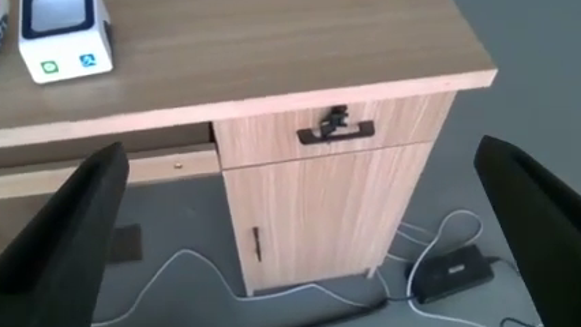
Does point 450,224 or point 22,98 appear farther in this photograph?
point 450,224

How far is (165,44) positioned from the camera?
0.592 meters

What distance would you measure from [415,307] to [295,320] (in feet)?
1.021

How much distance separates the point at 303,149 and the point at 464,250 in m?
0.780

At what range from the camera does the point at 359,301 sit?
3.638 feet

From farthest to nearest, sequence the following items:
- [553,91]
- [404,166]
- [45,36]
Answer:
[553,91], [404,166], [45,36]

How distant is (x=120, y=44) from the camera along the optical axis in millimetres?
587

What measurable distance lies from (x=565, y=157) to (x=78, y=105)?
1447 millimetres

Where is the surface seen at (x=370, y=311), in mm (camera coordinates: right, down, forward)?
(198, 369, 1103)

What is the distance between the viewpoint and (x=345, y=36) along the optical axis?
0.593 m

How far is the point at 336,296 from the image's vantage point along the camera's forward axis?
3.649 feet

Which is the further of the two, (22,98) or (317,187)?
(317,187)

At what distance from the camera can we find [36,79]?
0.525 meters

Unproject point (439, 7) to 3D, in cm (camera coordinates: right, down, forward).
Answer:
(20.8, -21.8, 63.3)

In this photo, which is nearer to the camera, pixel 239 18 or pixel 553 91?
pixel 239 18

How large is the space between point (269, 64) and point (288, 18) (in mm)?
98

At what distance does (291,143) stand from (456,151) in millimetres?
972

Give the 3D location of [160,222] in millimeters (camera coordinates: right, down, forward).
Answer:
(-367, 166, 1218)

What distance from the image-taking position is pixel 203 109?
1.720 feet

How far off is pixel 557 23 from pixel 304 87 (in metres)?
1.743

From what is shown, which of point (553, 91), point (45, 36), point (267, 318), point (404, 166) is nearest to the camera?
point (45, 36)

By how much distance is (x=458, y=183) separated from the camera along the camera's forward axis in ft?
4.478

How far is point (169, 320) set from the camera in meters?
1.054
